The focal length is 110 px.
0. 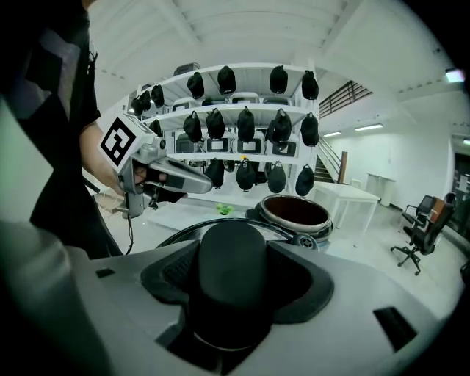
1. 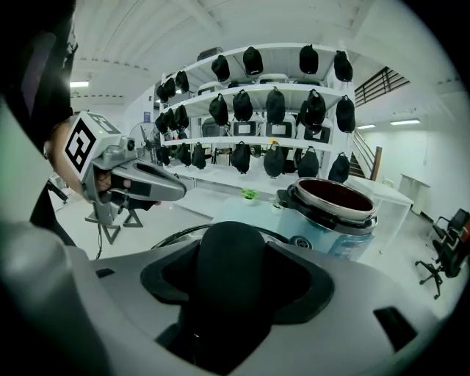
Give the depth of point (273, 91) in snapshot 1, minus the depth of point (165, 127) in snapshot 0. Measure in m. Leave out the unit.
-0.702
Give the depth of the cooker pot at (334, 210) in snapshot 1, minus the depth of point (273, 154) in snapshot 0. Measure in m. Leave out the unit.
-0.861
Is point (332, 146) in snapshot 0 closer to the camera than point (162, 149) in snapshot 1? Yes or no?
no
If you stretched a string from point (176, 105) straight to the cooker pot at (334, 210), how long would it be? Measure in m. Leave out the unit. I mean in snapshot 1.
1.538
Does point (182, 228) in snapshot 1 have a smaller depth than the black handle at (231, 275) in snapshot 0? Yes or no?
no
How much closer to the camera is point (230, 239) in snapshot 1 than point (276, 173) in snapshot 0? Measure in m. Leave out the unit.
0.710
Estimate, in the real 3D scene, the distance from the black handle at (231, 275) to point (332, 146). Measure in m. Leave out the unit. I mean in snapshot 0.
6.181
